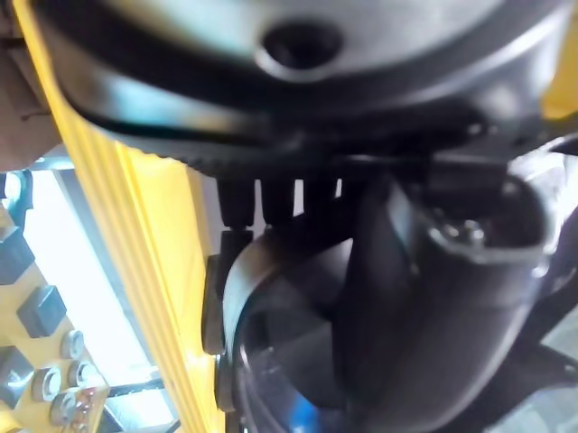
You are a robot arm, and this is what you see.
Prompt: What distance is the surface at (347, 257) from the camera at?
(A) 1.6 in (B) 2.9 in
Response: B

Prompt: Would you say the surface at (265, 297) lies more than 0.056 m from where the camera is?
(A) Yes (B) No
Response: A

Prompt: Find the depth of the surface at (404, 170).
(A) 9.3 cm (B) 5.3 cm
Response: B

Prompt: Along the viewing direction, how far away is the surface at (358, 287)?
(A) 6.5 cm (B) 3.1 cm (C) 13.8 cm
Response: A

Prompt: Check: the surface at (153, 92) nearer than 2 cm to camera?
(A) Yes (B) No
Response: B

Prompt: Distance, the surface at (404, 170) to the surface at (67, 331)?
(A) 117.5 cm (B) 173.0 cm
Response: A

